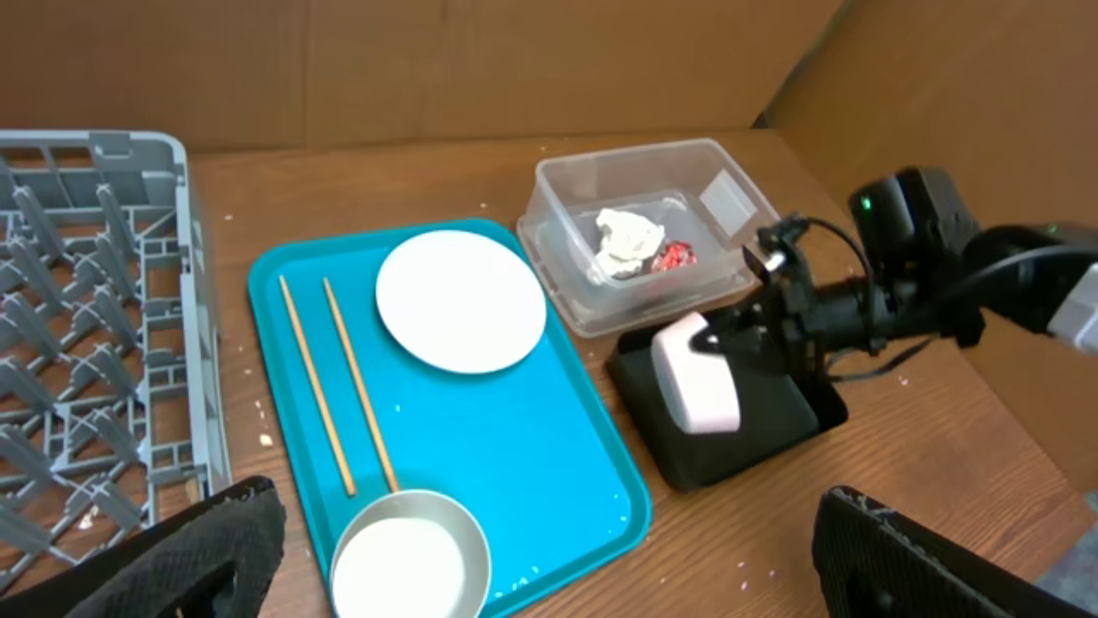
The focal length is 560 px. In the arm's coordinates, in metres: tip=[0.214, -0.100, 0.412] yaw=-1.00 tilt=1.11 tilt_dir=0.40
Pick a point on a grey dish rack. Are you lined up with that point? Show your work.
Grey dish rack: at (112, 421)
Spot straight below the gripper: below the image
Gap right in the image ≈ -0.198 m
Gap up in the image ≈ 0.129 m
Image right, in the arm's axes = (cos(yaw), sin(yaw)) = (cos(-1.00), sin(-1.00)) = (0.540, -0.841)
Image up, in the arm's axes = (-sin(yaw), cos(yaw)) = (0.841, 0.540)
Move = gap right × image right + gap up × image up = -0.198 × (0.540, -0.841) + 0.129 × (0.841, 0.540) = (0.002, 0.236) m
Goal = tip + move = (0.214, -0.100) + (0.002, 0.236) = (0.216, 0.136) m
Length of the move = √(0.002² + 0.236²) = 0.236 m
Lined up (within 0.02 m)? 0.236 ≥ 0.02, so no
